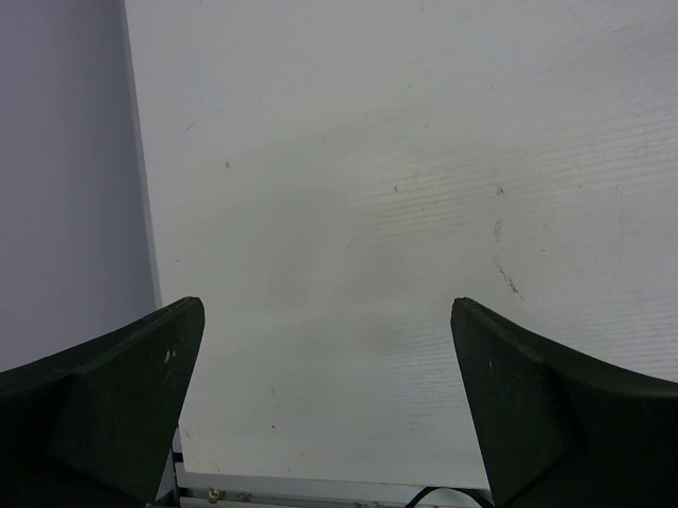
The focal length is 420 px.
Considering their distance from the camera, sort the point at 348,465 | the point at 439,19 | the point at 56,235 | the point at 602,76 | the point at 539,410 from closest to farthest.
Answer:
the point at 539,410, the point at 602,76, the point at 439,19, the point at 348,465, the point at 56,235

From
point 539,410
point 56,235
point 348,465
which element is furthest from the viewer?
point 56,235

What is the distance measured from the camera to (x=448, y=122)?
237 mm

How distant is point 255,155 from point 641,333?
0.25 metres

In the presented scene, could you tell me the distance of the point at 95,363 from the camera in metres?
0.09

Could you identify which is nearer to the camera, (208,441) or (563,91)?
(563,91)

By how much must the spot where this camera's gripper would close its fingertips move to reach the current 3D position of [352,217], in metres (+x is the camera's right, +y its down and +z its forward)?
(0.012, -0.043, 0.113)

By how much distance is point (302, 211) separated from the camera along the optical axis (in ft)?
0.91

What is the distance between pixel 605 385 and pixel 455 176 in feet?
0.61

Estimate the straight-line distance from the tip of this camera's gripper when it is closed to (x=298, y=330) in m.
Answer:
0.14

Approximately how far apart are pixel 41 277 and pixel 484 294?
0.31 metres

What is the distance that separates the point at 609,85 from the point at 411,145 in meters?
0.10

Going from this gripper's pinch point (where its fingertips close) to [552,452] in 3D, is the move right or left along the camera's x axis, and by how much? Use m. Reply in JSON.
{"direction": "right", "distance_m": 0.046}

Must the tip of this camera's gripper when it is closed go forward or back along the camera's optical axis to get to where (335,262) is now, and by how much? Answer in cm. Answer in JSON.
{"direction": "forward", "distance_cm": 11.9}

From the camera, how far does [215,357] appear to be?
0.31 m

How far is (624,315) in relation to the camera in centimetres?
20.8

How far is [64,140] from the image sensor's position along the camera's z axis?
32.5 cm

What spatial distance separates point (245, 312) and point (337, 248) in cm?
8.6

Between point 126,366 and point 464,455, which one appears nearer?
point 126,366

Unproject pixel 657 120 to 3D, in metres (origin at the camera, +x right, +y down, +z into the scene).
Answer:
(0.153, -0.068, 0.199)

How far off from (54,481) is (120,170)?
335 mm

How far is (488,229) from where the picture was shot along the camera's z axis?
231 mm

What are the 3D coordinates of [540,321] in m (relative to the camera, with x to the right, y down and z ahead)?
(0.108, 0.033, 0.223)

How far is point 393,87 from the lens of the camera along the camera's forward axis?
248 millimetres

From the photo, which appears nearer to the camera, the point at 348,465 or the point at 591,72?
the point at 591,72

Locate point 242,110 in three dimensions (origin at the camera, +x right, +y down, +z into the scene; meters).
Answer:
(-0.070, -0.105, 0.291)

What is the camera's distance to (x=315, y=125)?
0.885 ft
